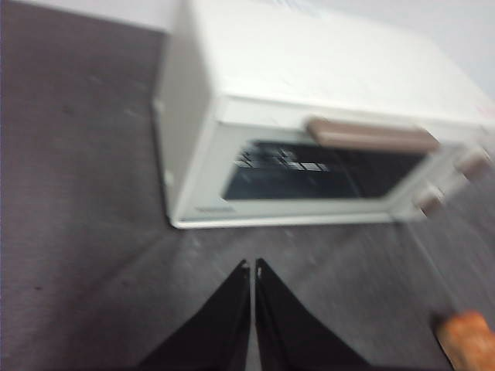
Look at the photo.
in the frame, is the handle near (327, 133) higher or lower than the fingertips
Higher.

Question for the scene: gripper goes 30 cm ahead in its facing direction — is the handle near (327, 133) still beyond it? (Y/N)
N.

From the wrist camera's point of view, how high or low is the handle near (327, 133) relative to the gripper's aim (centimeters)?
Up: 1.5 cm.

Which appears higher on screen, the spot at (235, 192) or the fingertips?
The spot at (235, 192).

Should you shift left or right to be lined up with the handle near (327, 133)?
Right.

